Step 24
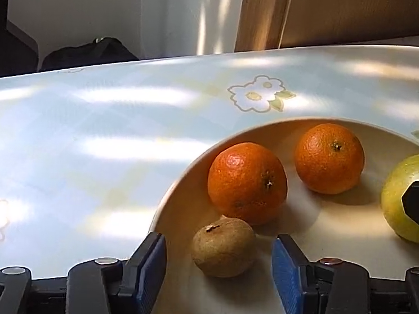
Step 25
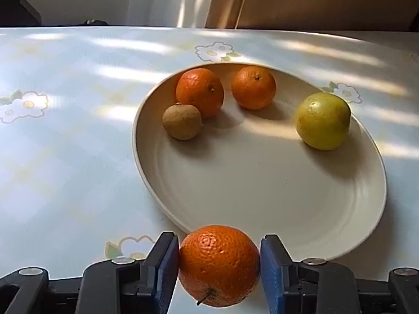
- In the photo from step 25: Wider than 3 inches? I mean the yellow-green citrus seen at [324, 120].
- No
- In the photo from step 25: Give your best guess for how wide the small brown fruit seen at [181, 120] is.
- ~1.1 inches
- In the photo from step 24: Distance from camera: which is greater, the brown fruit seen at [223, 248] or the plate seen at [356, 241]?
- The plate
